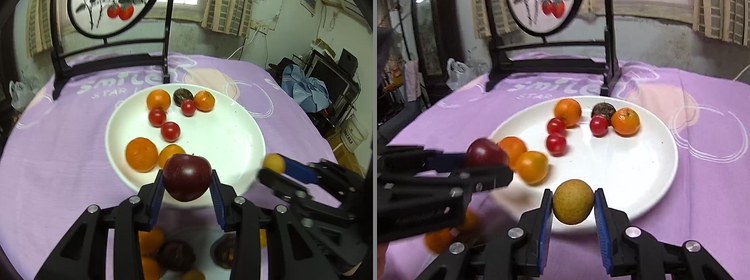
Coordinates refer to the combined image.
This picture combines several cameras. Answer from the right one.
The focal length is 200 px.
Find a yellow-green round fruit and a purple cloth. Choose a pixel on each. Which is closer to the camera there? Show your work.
Yellow-green round fruit: at (573, 206), depth ≈ 10.8 cm
Purple cloth: at (723, 192), depth ≈ 18.4 cm
Depths: 10.8 < 18.4
Closer: yellow-green round fruit
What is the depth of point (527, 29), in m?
0.452
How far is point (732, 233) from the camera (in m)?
0.145
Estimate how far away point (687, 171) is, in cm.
22.2
